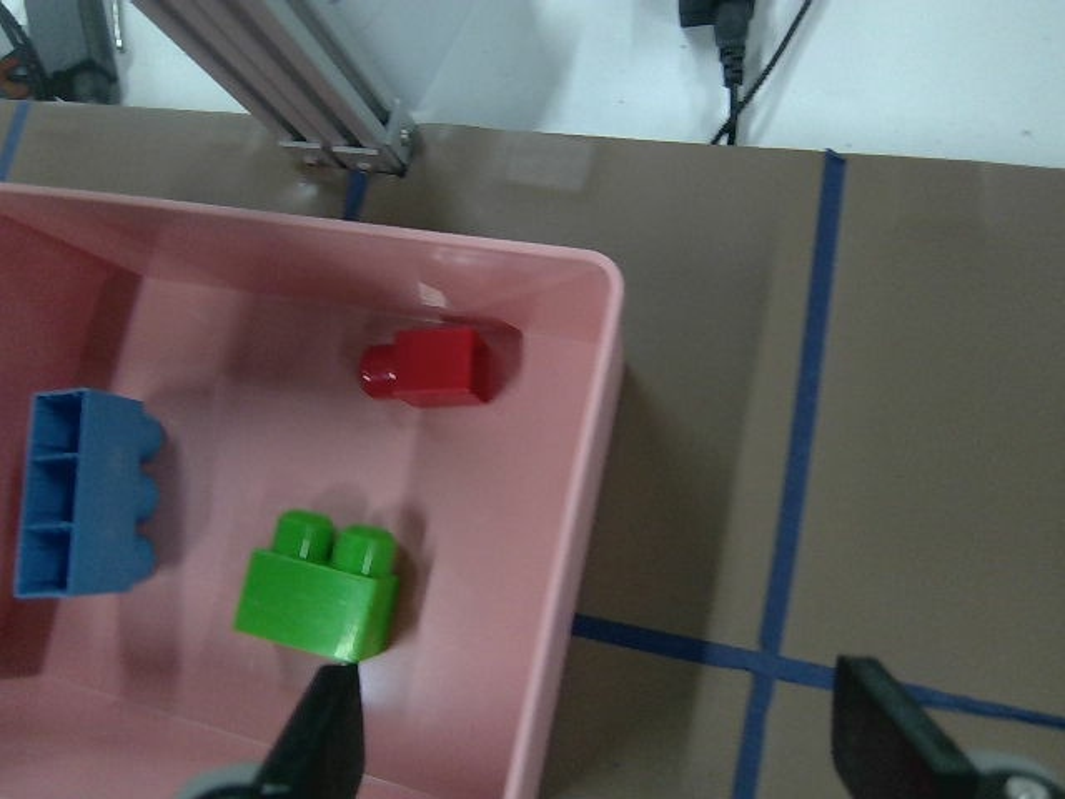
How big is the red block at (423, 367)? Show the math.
Actual size ≈ 6.3 cm
Opposite edges: (359, 375), (490, 360)
Apparent size = √((490 − 359)² + (375 − 360)²) = 132 px
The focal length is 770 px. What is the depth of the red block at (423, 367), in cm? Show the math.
Distance from the camera = focal length × actual size ÷ apparent size = 770 × 6.3 ÷ 132 = 36.8 cm
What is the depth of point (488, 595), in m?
0.362
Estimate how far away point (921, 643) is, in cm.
32.2
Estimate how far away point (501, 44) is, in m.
0.492
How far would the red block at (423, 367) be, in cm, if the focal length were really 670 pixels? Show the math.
Distance from the camera = focal length × actual size ÷ apparent size = 670 × 6.3 ÷ 132 = 32.0 cm
